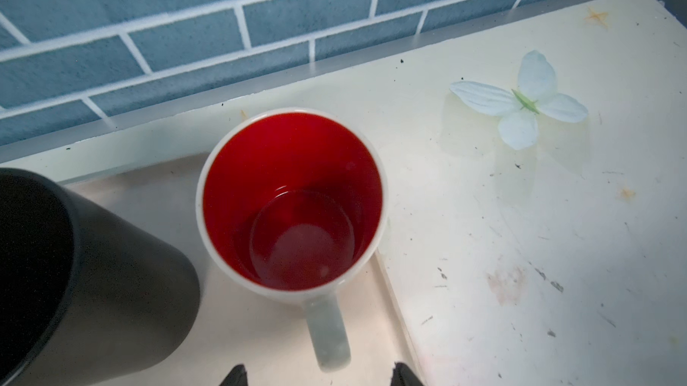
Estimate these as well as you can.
### Is the black cup seen at (81, 294) positioned less than 6 centimeters from the arm's fingertips?
No.

